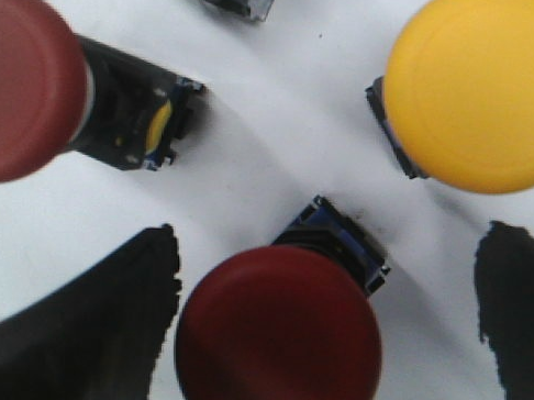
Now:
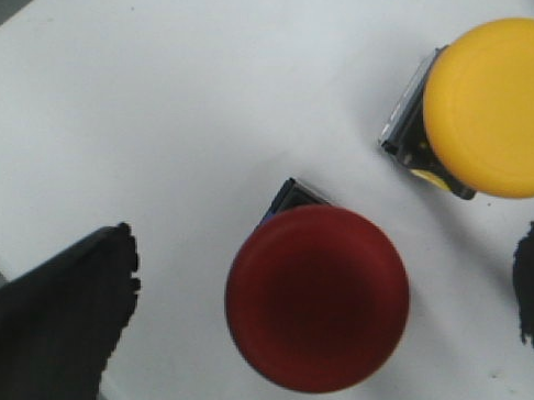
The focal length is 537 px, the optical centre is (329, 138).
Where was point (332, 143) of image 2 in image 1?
[142, 3]
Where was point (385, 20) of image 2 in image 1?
out of view
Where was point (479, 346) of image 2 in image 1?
[334, 186]
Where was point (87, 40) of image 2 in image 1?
out of view
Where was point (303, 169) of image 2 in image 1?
[118, 37]
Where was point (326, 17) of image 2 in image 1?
out of view
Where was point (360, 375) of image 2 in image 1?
[32, 151]
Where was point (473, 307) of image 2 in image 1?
[320, 146]
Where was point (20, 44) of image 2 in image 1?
out of view
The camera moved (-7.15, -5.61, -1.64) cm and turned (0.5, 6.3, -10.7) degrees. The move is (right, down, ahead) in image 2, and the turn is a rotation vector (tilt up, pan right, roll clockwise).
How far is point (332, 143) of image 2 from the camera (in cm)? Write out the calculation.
Same point in image 1: (142, 3)
Lens distortion: small
With the camera's turn undone = (142, 3) rotated by (-0.5, -6.3, 10.7) degrees = (104, -37)
Shift in x = 104 - 332 = -228 px
Pixels from centre = 104 - 329 = -225 px
Depth = (focal length * move right - pixels from centre * move ahead) / shift = (537 * (-7.15) - (-225) * (-1.64)) / (-228) = (-3839.55 - 369) / (-228) = -4208.55 / (-228) = 18.5 cm
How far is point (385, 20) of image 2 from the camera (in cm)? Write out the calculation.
Same point in image 1: out of view, so can't triangulate
Depth ~ 18.7 cm
